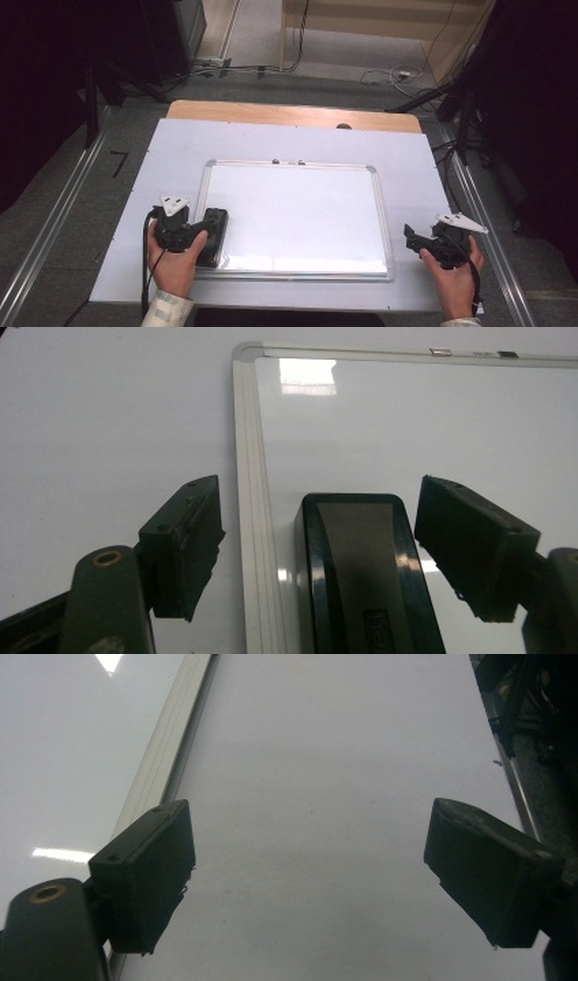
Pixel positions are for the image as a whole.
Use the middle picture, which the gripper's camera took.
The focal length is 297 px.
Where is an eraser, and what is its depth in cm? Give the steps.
Location: (362, 578)
Edge pixels: (305, 573), (423, 573)
Size in pixels = 423 - 305 = 118 px
Actual size: about 5.0 cm
Distance from the camera = focal length * actual size / size in pixels = 297 * 5.0 / 118 = 12.6 cm
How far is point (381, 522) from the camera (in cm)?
13.5
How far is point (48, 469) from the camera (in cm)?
17.0
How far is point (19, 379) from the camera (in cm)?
20.3
